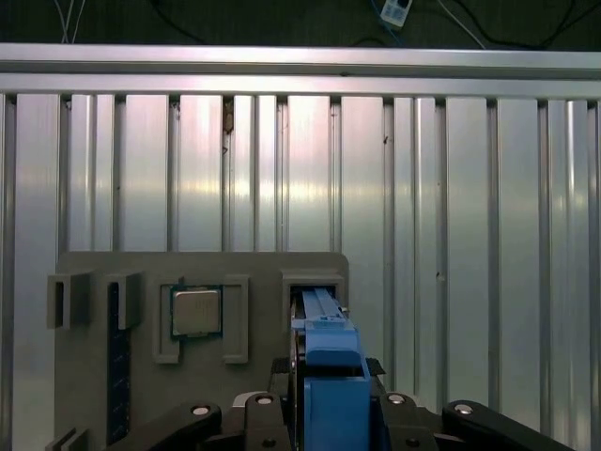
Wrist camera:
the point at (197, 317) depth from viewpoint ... 0.26 m.
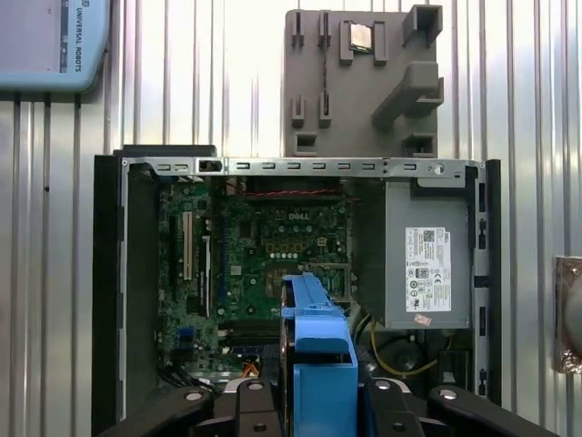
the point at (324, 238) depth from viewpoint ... 0.46 m.
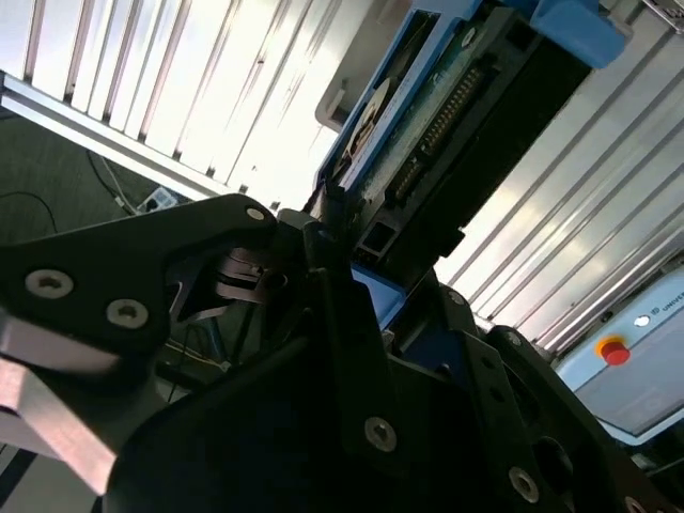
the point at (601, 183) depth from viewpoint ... 0.46 m.
